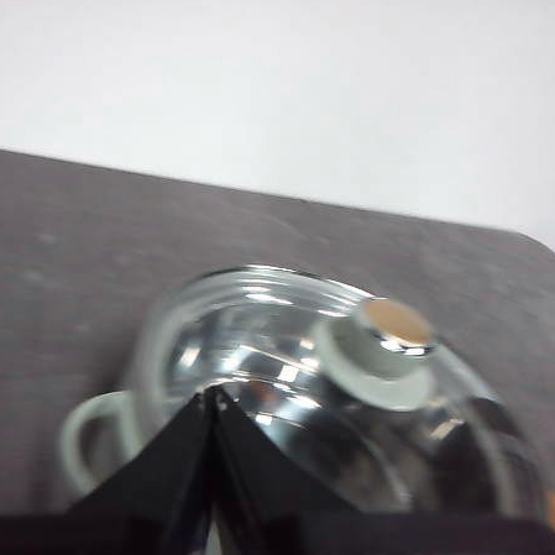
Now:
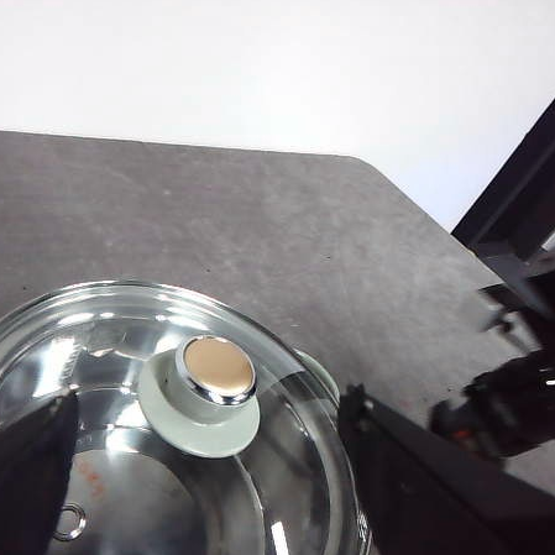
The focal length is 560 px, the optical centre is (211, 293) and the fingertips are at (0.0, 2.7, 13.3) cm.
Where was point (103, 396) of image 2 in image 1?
[260, 386]
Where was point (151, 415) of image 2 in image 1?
[329, 364]
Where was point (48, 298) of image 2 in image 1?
[234, 271]
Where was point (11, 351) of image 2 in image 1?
[201, 305]
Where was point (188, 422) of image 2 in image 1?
[363, 374]
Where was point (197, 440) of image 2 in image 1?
[370, 390]
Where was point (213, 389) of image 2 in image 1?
[391, 339]
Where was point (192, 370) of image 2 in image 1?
[371, 320]
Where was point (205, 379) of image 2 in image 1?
[384, 328]
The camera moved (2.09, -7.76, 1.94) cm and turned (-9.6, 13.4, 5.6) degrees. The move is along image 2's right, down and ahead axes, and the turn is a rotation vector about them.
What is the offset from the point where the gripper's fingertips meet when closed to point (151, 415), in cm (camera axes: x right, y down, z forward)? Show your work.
Match in image 1: (329, 364)
Lens distortion: small
Corrected for the turn = (329, 364) rotated by (9.6, -13.4, -5.6) degrees = (198, 264)
Shift in y = 264 − 415 = -151 px
Pixels from centre = 264 − 293 = -29 px
Depth = (focal length × move down − pixels from centre × move ahead) ÷ shift = (560 × (-7.76) − (-29) × 1.94) ÷ (-151) = (-4345.6 − (-56.26)) ÷ (-151) = -4289.34 ÷ (-151) = 28.4 cm
Right of the camera = (x − centre x) × depth ÷ focal length = (151 − 211) × 28.4 ÷ 560 = -3.0 cm
Down from the camera = (y − centre y) × depth ÷ focal length = (415 − 293) × 28.4 ÷ 560 = 6.2 cm
From the fingertips = (right, down, depth) − fingertips = (-3.0, 6.2, 28.4) − (0.0, 2.7, 13.3) = (-3.0, 3.5, 15.1) cm
Between the fingers? no
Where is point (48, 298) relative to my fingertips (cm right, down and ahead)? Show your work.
Match in image 1: (234, 271)
Lens distortion: small
Corrected for the turn = (234, 271) rotated by (9.6, -13.4, -5.6) degrees = (93, 178)
Shift in y = 178 − 298 = -120 px
Pixels from centre = 178 − 293 = -115 px
Depth = (focal length × move down − pixels from centre × move ahead) ÷ shift = (560 × (-7.76) − (-115) × 1.94) ÷ (-120) = (-4345.6 − (-223.1)) ÷ (-120) = -4122.5 ÷ (-120) = 34.4 cm
Right of the camera = (x − centre x) × depth ÷ focal length = (48 − 211) × 34.4 ÷ 560 = -10.0 cm
Down from the camera = (y − centre y) × depth ÷ focal length = (298 − 293) × 34.4 ÷ 560 = 0.3 cm
From the fingertips = (right, down, depth) − fingertips = (-10.0, 0.3, 34.4) − (0.0, 2.7, 13.3) = (-10.0, -2.4, 21.1) cm
Between the fingers? no
